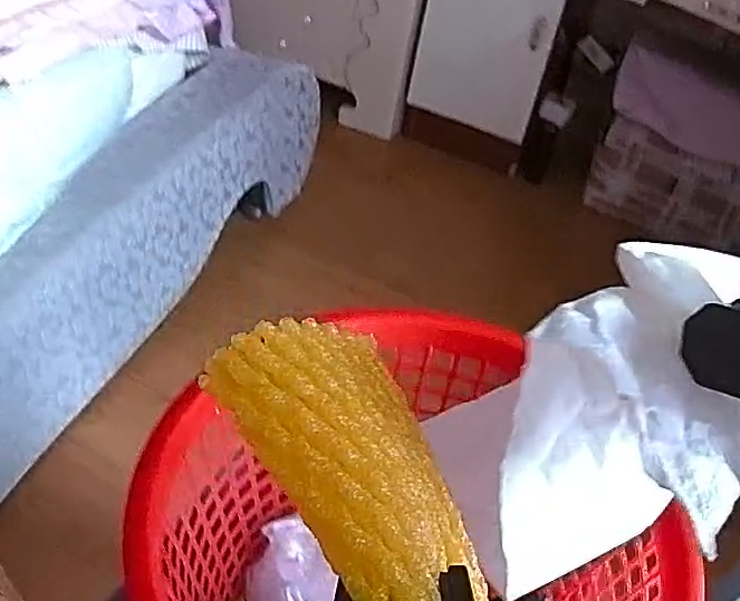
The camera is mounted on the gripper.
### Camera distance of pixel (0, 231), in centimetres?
Somewhere near 73 centimetres.

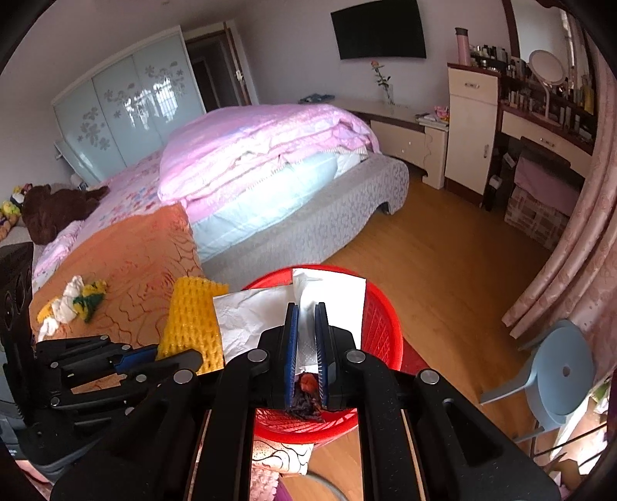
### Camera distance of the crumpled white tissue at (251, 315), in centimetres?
Somewhere near 13 centimetres.

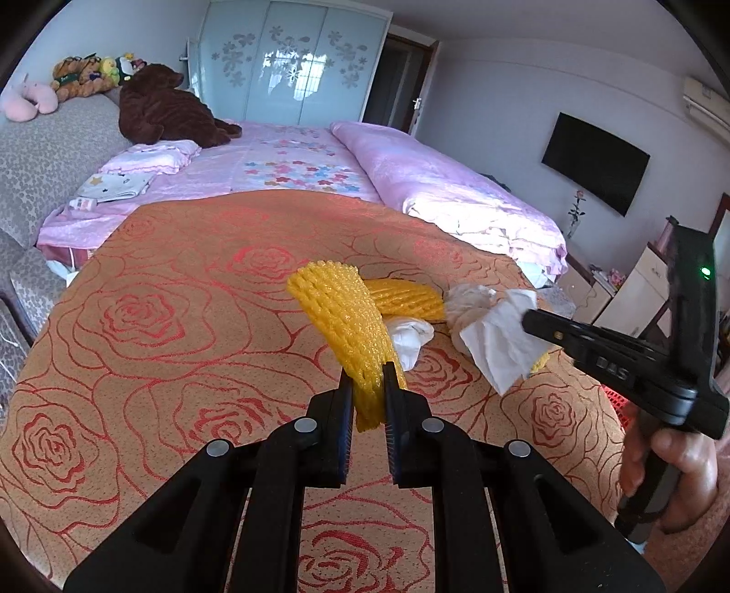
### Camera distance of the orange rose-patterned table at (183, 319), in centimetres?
Somewhere near 18 centimetres.

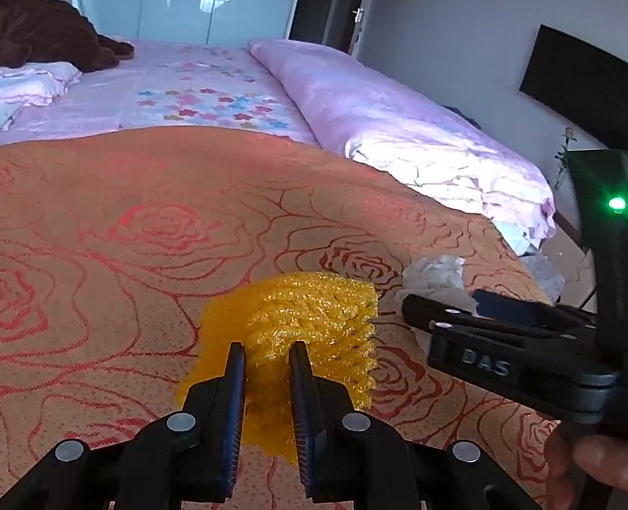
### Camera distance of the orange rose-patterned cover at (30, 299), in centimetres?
Somewhere near 15 centimetres.

